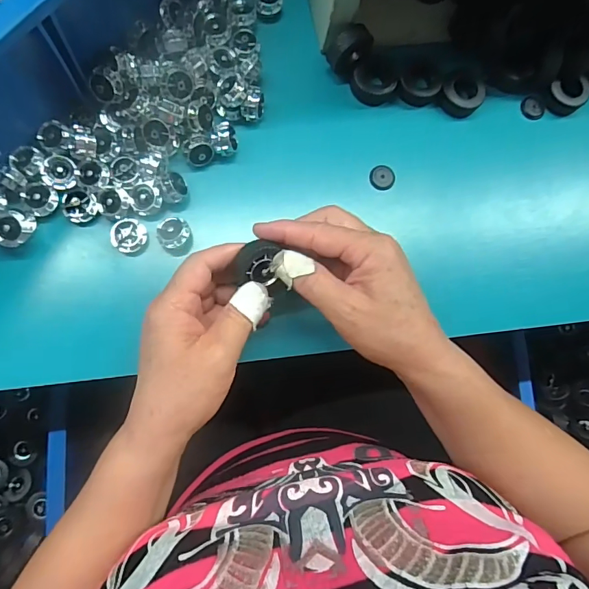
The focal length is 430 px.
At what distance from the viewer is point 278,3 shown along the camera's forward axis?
14.68 inches

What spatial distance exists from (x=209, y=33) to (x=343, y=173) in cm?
16.0

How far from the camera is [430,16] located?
0.396 meters

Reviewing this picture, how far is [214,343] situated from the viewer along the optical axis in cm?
25.5

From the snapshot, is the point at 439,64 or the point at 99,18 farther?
the point at 439,64

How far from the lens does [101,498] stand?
25.4 cm

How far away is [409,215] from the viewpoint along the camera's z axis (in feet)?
1.210

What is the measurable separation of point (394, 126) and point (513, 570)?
1.064 ft

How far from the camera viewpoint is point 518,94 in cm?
40.5

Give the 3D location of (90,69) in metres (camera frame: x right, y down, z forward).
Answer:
(-0.147, -0.162, 0.307)

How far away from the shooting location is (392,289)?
0.851ft

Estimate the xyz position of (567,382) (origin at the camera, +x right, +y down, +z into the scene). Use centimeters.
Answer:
(37.6, 12.1, 60.8)

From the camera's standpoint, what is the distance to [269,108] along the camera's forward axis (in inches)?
14.42

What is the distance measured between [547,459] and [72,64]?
415mm

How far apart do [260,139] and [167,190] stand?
9.7 centimetres

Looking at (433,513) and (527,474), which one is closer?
(433,513)

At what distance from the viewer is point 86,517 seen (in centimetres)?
25.6

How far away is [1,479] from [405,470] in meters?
0.470

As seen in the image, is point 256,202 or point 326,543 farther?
point 256,202

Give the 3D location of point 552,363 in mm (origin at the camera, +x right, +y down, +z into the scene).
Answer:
(356, 95, 608)

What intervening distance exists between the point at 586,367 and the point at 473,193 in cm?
39.4

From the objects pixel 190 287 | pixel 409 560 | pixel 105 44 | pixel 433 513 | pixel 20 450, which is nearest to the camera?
pixel 409 560

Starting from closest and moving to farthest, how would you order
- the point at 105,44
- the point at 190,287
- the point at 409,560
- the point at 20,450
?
the point at 409,560 → the point at 190,287 → the point at 105,44 → the point at 20,450
